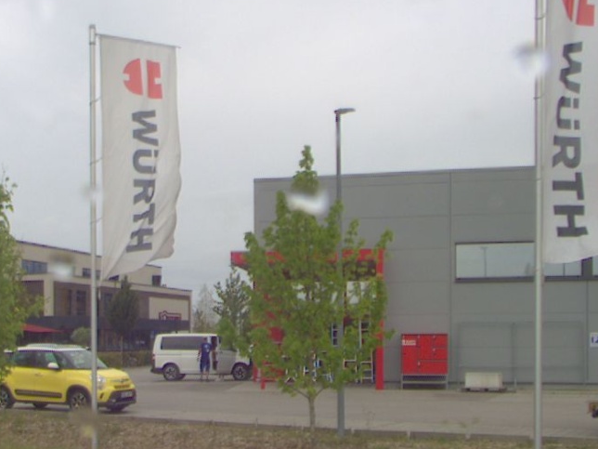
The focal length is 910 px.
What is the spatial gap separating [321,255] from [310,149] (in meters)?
1.62

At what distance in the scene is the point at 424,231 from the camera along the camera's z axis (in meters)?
30.2

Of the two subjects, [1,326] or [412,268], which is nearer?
[1,326]

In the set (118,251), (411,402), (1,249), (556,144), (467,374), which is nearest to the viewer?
(556,144)

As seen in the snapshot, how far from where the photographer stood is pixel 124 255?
14984 mm

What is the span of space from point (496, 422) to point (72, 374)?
10.0m

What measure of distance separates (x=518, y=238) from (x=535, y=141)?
1829 centimetres

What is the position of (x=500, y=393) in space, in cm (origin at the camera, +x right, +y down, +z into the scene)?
(583, 484, 2781)

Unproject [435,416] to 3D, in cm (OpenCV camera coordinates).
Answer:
(304, 423, 2114)

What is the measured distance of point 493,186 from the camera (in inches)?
1185

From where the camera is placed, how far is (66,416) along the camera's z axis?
2130 cm

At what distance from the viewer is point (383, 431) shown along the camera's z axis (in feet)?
56.9

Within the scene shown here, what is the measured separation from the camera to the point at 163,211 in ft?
49.7

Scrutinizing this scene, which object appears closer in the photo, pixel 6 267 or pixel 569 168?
pixel 569 168

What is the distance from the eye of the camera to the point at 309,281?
45.2ft

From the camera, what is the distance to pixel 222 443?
17583 mm

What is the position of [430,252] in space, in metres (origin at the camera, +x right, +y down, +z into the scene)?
(4.07, 0.92, 30.08)

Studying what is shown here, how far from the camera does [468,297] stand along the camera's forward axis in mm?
29791

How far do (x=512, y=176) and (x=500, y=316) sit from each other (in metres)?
4.22

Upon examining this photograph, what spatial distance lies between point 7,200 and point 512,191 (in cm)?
1772

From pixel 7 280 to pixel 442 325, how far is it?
15.9 meters

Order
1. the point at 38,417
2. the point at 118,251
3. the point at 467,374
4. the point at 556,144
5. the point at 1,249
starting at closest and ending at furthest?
1. the point at 556,144
2. the point at 118,251
3. the point at 1,249
4. the point at 38,417
5. the point at 467,374

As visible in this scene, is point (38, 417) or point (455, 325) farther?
point (455, 325)
